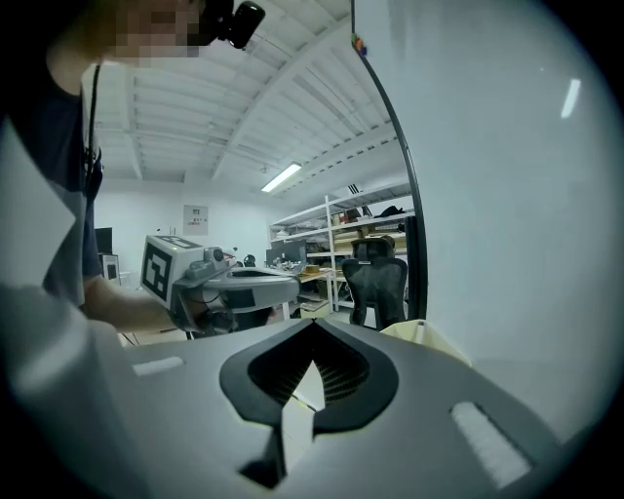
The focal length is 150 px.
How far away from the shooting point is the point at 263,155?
7.396 ft

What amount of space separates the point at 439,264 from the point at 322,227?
4241 millimetres

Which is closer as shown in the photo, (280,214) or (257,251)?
(257,251)

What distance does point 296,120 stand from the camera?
1586 millimetres

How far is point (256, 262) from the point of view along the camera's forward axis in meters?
3.219

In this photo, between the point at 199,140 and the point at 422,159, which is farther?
the point at 199,140

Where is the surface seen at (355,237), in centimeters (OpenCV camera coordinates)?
(58.6, -16.9, 203.3)

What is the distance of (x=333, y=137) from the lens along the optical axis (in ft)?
6.515

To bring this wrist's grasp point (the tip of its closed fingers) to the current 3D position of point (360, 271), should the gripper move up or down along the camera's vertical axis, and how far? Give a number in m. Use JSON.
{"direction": "down", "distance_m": 0.111}

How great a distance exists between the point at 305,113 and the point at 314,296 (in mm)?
2900

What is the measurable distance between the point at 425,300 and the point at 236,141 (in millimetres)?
2416

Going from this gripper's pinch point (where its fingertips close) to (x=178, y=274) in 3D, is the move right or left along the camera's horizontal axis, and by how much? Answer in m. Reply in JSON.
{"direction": "left", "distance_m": 0.131}

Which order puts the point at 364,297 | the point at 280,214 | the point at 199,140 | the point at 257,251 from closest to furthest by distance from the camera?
the point at 364,297 → the point at 199,140 → the point at 257,251 → the point at 280,214

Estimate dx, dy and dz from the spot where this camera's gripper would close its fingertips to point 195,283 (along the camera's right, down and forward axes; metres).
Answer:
(-0.112, -0.019, 0.016)

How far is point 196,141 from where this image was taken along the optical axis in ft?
5.068

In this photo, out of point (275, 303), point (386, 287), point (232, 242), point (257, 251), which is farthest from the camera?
point (257, 251)

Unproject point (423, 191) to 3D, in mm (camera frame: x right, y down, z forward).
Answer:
(172, -91, 191)

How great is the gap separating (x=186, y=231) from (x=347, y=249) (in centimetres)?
276.6

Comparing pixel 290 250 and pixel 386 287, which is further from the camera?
pixel 290 250

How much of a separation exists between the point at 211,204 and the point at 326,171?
2.433 m

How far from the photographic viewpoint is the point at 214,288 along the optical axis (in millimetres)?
129

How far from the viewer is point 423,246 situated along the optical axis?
0.697 feet

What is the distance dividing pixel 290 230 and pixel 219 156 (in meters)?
2.264

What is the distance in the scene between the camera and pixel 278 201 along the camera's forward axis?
3.775 metres

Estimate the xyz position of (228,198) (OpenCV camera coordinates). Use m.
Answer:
(-1.785, -1.069, 2.754)

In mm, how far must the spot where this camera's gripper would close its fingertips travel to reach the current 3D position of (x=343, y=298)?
2442

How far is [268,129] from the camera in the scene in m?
1.673
